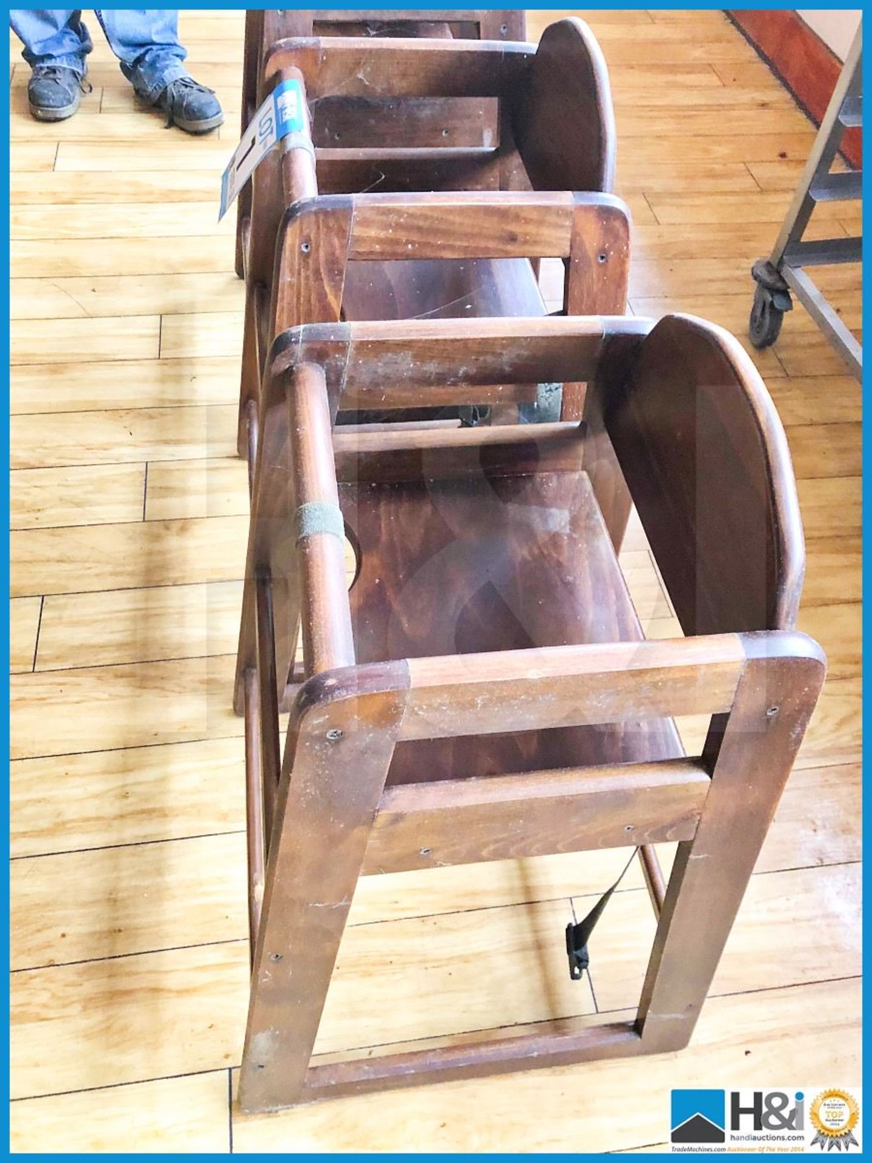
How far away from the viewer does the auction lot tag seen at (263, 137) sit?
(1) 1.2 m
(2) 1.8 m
2
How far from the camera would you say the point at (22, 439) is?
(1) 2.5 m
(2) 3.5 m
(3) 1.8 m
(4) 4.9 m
1
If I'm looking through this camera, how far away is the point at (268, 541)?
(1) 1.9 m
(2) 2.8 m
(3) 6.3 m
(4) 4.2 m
1
